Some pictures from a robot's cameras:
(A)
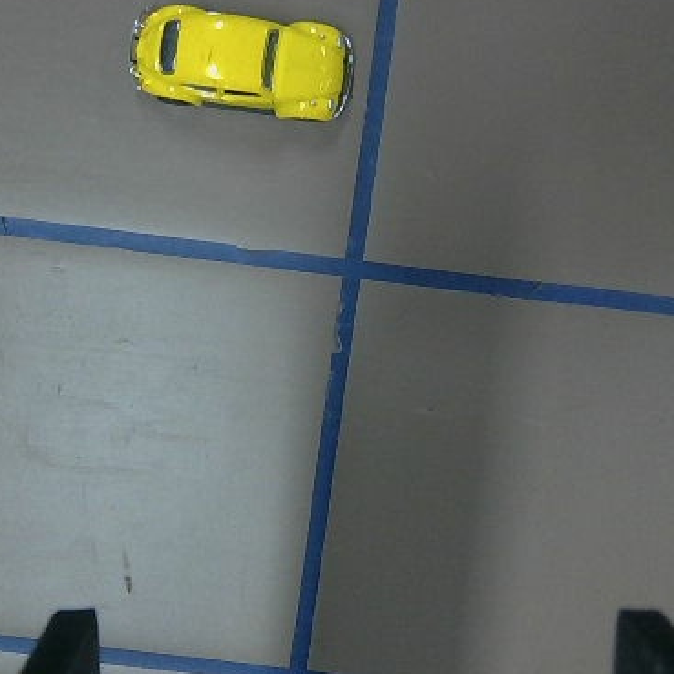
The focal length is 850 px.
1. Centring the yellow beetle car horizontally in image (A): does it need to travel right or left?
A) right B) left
A
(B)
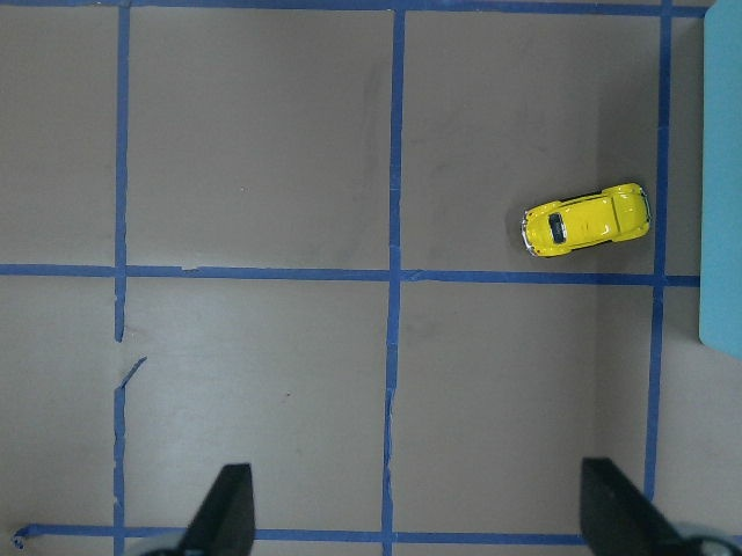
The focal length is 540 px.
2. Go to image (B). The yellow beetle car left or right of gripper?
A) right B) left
A
